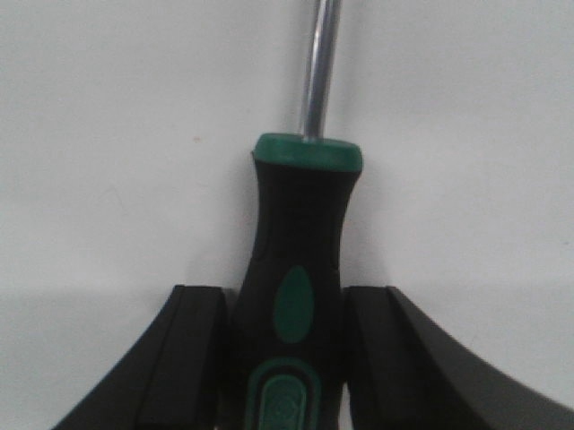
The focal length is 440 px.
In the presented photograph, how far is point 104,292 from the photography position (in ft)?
0.446

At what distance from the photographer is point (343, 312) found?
105 mm

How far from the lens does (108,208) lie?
4.93 inches

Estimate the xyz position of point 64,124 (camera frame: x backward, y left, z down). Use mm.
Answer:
(-124, 62, -21)

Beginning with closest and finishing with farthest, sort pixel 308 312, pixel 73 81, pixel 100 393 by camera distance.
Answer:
pixel 100 393 < pixel 308 312 < pixel 73 81

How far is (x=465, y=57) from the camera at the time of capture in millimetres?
115

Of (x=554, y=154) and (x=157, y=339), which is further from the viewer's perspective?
(x=554, y=154)

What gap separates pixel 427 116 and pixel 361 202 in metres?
0.029

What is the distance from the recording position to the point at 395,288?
0.119 m

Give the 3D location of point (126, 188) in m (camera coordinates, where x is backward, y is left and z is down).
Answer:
(-0.124, 0.044, -0.003)

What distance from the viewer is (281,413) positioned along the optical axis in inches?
3.88

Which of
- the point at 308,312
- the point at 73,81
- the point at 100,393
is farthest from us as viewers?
the point at 73,81

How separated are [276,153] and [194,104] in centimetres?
3.4

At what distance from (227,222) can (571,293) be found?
0.103 metres

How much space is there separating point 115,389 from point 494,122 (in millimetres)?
108

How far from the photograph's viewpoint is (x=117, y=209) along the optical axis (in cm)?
12.7

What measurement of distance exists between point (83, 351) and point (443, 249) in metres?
0.115

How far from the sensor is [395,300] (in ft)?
0.336

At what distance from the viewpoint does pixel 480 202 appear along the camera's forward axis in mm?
126

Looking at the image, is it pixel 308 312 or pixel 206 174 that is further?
pixel 206 174

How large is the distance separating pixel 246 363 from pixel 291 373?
10 mm

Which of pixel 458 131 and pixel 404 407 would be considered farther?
pixel 458 131

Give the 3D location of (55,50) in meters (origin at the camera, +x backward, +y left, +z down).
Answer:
(-0.117, 0.060, -0.039)
